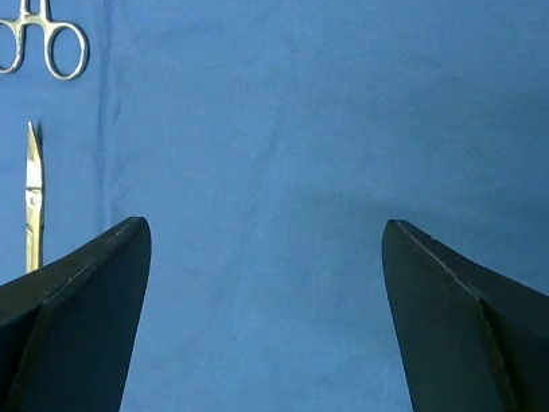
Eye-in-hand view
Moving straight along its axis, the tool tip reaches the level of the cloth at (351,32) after 0.11 metres.
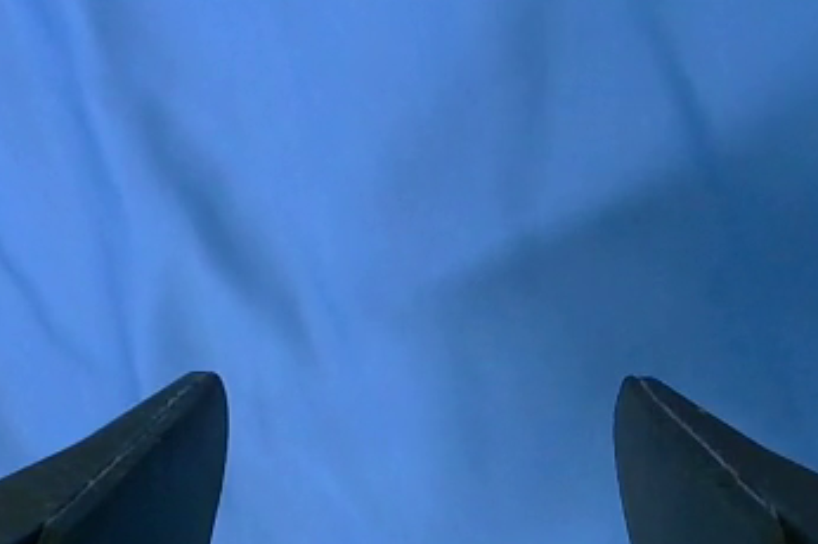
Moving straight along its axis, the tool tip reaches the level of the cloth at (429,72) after 0.07 metres.
